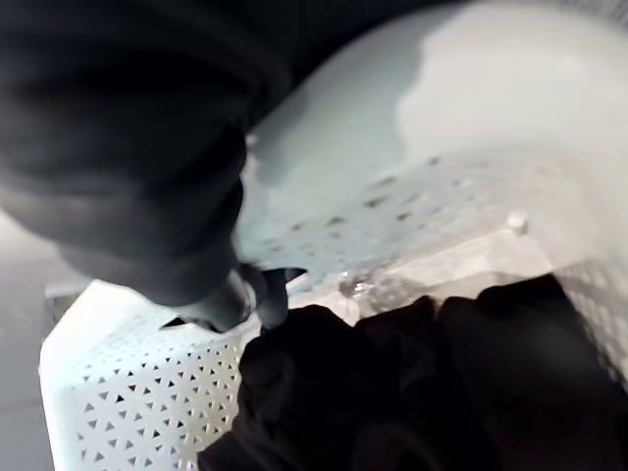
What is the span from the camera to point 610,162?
75 mm

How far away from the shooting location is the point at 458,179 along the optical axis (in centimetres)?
9.3

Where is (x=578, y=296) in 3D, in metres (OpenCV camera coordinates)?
(0.135, 0.025, 0.146)

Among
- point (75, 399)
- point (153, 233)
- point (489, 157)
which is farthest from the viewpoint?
point (75, 399)

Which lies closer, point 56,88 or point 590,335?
point 56,88

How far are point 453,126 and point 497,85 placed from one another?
1.1 cm

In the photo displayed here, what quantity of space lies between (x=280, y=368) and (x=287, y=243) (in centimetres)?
10.3

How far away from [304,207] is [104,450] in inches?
9.57

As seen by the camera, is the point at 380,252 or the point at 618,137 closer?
the point at 618,137

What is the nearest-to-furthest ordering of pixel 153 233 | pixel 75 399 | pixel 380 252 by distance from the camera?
pixel 153 233 → pixel 380 252 → pixel 75 399

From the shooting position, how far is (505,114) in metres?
0.068

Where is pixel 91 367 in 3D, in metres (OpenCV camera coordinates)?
(-0.148, 0.084, 0.210)

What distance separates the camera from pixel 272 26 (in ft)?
0.140

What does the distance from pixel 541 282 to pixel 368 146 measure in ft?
0.591

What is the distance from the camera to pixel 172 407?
9.60 inches

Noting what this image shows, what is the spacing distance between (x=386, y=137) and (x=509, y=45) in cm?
2.6

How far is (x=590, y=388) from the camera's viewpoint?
148 mm

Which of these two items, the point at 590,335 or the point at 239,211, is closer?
the point at 239,211

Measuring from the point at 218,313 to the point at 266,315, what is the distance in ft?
0.141

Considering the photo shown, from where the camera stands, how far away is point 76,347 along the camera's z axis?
0.591ft

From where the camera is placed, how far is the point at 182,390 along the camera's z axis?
9.86 inches

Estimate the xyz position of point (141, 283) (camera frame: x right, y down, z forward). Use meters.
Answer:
(-0.038, 0.008, 0.070)

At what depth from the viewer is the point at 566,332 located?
0.164 m
